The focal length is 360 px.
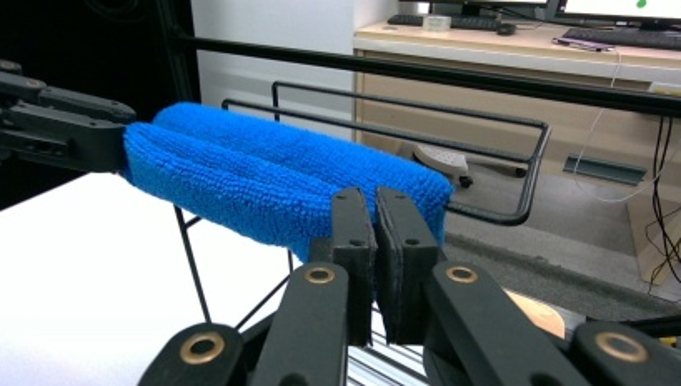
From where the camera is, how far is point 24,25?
3.913 ft

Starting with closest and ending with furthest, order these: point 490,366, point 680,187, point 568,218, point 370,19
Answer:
point 490,366 → point 680,187 → point 370,19 → point 568,218

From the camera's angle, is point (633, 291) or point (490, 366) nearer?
point (490, 366)

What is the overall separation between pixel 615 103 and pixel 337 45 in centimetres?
95.7

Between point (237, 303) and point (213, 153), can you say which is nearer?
point (213, 153)

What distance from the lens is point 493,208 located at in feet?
5.48

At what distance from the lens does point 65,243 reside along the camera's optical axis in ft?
1.69

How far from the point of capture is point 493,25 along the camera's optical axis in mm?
1366

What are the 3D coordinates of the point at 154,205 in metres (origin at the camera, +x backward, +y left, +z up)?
(-0.599, 0.312, -0.021)

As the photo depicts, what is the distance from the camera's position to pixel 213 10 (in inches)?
64.24

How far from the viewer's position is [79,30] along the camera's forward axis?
1321 millimetres

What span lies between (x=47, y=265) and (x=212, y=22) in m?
1.50

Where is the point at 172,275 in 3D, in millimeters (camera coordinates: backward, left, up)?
(-464, 218, -107)

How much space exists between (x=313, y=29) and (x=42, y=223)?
1186mm

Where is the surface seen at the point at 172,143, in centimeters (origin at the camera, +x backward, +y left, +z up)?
(-16.2, 7.6, 2.2)

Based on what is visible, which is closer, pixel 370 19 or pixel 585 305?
pixel 585 305

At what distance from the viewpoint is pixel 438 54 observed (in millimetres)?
1237

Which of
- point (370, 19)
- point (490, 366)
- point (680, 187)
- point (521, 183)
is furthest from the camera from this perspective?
point (521, 183)

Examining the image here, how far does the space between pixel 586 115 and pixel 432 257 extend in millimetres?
1324

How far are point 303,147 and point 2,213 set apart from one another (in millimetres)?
686

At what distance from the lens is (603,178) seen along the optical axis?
120.3 cm

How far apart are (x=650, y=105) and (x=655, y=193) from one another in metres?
0.47

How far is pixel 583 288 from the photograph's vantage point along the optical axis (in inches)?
49.87
